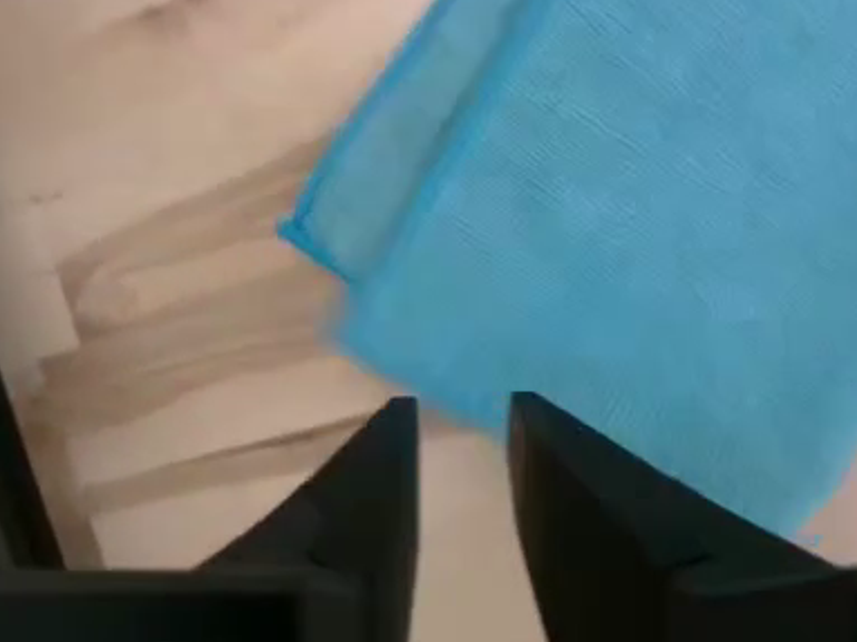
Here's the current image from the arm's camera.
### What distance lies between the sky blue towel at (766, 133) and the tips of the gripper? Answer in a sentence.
From the fingertips, the distance to the sky blue towel at (766, 133) comes to 13.5 centimetres.

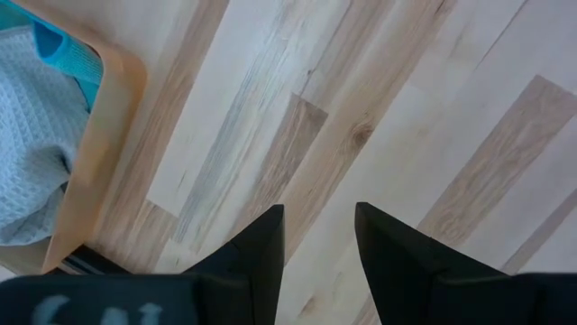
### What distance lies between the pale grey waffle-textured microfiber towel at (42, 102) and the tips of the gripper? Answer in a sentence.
From the fingertips, the distance to the pale grey waffle-textured microfiber towel at (42, 102) comes to 27.9 centimetres.

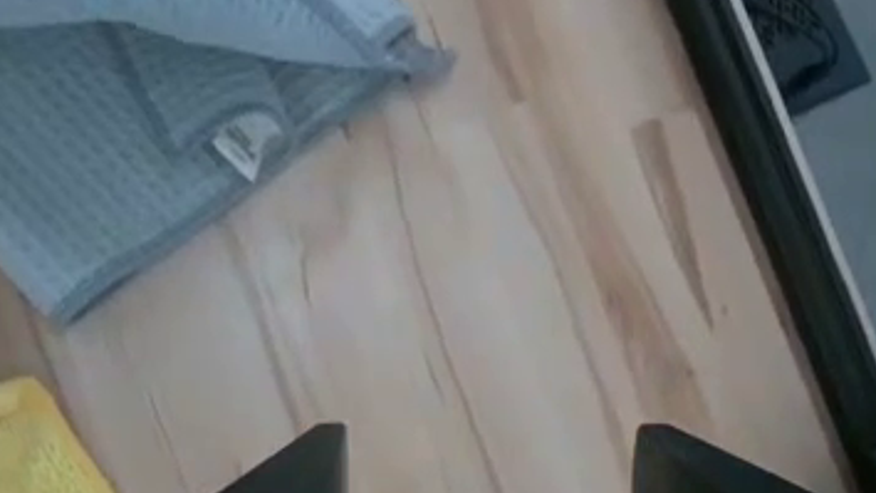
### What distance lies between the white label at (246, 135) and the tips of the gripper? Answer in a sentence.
From the fingertips, the distance to the white label at (246, 135) comes to 25.7 centimetres.

